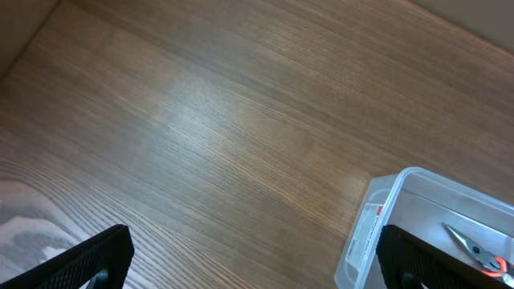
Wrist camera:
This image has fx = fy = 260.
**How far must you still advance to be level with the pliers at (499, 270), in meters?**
Close to 0.173 meters.

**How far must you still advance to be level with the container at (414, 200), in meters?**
Close to 0.234 meters.

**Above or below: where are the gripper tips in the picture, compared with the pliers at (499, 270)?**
The gripper tips appear above the pliers at (499, 270) in the picture.

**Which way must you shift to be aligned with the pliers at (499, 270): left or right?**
For the pliers at (499, 270), it's right.

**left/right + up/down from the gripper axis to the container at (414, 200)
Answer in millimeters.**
Go 230 millimeters right and 166 millimeters down.

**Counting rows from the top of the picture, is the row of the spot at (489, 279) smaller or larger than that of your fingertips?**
The row number is larger for the spot at (489, 279).

